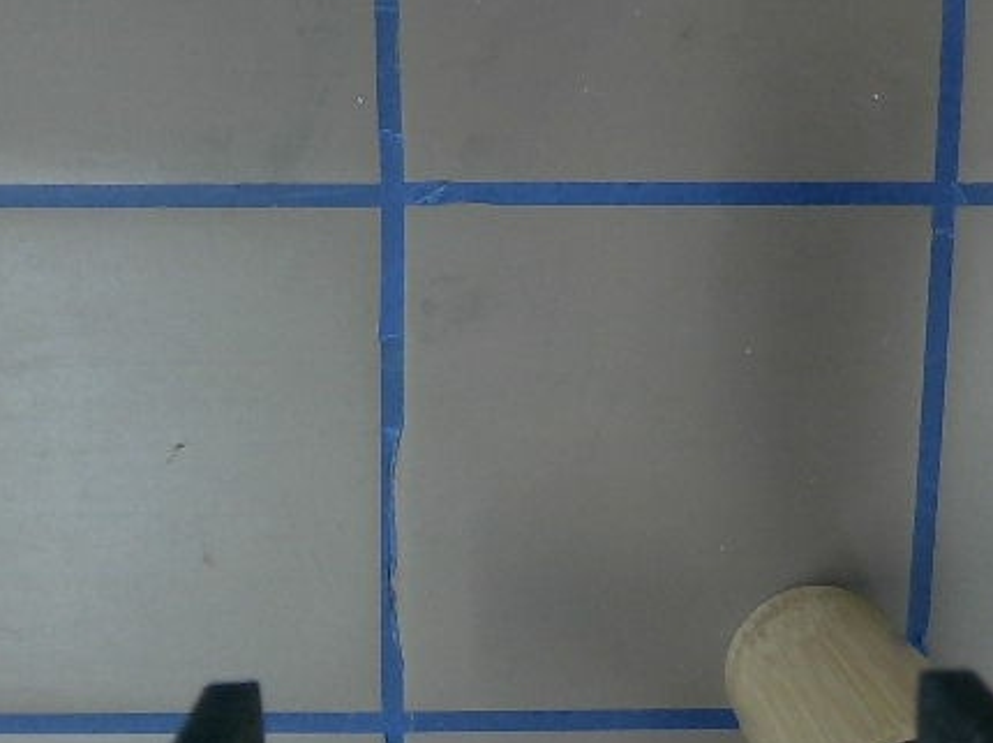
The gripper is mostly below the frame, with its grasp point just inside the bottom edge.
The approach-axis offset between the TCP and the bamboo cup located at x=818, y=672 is 25cm.
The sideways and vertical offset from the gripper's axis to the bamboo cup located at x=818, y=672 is 11cm right and 10cm down.
